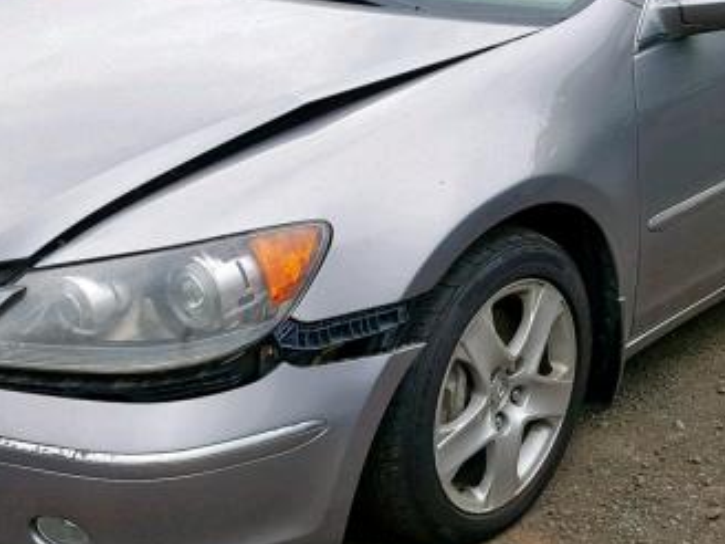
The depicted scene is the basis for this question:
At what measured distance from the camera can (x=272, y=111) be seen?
292 cm

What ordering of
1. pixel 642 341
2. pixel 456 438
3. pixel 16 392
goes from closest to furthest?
pixel 16 392, pixel 456 438, pixel 642 341

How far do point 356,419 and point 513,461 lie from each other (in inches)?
23.7

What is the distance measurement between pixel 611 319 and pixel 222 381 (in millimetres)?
1187

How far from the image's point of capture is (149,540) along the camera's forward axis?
8.54 feet

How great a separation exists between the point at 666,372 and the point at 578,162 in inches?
43.3

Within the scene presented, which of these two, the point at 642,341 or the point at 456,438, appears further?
the point at 642,341

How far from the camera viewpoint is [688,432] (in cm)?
371

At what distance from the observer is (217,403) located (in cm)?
257

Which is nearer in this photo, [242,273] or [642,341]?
[242,273]

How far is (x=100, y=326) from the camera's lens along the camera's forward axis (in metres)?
2.58

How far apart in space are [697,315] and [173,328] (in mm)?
1847

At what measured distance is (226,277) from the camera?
2.61 metres

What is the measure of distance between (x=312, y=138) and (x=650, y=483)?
1.25 m

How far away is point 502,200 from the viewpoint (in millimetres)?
2940

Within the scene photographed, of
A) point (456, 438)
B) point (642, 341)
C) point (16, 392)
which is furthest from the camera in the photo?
point (642, 341)

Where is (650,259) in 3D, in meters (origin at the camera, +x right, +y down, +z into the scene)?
(0.69, -0.03, 3.46)

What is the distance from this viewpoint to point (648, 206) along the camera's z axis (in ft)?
11.1

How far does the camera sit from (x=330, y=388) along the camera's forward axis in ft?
8.75

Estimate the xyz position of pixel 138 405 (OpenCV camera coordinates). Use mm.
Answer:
(-390, 232, 2546)

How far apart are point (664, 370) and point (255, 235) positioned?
69.9 inches

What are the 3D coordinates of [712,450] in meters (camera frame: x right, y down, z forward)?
(0.87, 0.44, 3.63)
